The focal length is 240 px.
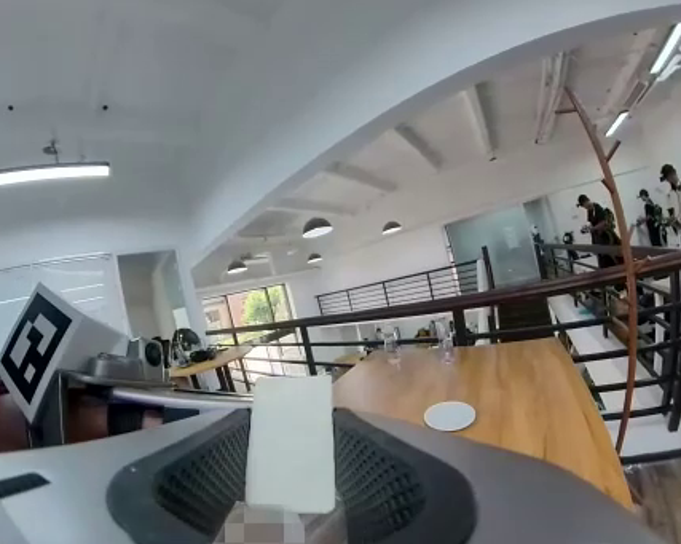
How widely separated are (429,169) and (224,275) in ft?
19.429

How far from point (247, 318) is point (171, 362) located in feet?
14.098

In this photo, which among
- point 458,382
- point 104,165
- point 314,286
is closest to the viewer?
point 458,382

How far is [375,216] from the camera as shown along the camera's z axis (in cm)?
717.7

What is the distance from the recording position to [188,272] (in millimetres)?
3107

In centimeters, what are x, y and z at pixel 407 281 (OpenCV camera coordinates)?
(189.0, 25.4, 682.1)

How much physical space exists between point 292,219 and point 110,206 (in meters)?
4.370

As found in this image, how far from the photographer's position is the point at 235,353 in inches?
89.00

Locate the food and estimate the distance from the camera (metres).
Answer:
(292, 445), 0.086 metres

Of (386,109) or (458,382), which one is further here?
(386,109)

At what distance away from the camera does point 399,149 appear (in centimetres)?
483.9

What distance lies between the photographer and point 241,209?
2.281 m

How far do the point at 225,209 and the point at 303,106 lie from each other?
141.6 cm

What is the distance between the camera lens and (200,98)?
2.168m

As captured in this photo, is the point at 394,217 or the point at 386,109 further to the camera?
the point at 394,217

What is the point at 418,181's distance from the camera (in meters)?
6.353

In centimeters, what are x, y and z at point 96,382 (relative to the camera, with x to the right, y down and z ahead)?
(-12.5, 5.6, 7.8)

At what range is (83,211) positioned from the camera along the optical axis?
204.9 centimetres
